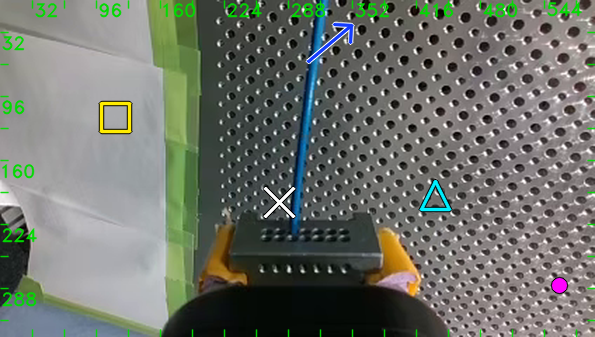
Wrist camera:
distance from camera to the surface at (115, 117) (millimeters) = 483
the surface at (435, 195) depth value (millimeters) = 422
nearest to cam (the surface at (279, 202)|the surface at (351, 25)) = surface at (351, 25)
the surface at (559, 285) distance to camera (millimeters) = 439
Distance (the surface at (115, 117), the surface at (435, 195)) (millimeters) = 361
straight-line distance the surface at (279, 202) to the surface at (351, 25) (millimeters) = 206
